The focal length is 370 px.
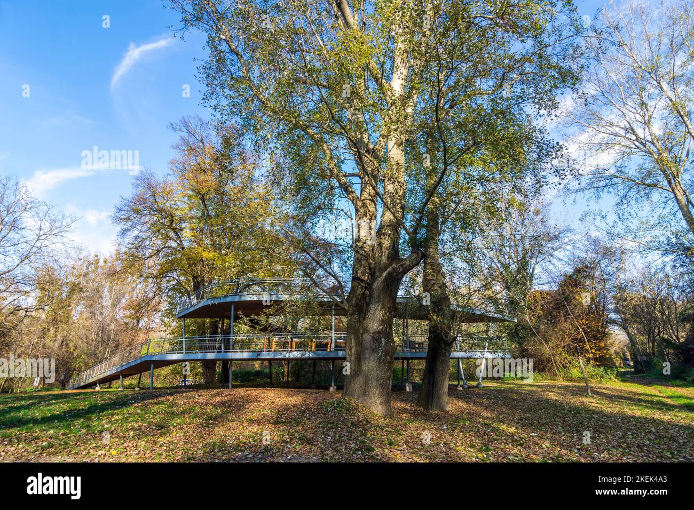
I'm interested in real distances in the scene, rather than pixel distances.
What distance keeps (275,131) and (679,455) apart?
1227 cm

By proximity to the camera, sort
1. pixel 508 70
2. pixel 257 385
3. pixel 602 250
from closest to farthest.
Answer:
1. pixel 508 70
2. pixel 257 385
3. pixel 602 250

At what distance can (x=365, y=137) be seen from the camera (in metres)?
9.99

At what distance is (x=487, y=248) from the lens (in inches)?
545

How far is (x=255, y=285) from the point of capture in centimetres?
1905

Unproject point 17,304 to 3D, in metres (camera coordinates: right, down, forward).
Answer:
(-15.96, 2.42, 18.05)

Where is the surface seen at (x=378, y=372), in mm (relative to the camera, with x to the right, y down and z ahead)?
(844, 3180, 10070)

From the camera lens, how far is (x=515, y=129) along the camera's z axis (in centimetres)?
867

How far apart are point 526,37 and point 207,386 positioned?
2026 cm

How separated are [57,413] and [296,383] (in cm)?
1382

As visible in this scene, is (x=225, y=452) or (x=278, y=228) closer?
(x=225, y=452)

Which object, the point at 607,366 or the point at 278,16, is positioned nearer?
the point at 278,16

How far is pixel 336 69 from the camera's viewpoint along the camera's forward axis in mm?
8859

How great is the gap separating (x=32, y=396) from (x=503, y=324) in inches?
718

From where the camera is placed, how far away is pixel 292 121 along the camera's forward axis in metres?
9.53

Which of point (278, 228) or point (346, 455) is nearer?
point (346, 455)

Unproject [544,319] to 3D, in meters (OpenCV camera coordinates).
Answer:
(12.58, 4.09, 23.70)

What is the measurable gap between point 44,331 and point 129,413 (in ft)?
61.2

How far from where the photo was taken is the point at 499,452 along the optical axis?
25.3 feet

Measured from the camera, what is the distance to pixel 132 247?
21344mm

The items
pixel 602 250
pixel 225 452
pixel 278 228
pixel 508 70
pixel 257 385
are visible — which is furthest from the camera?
pixel 602 250

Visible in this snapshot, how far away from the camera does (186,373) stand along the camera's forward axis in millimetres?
22969

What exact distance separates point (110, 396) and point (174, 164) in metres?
14.8
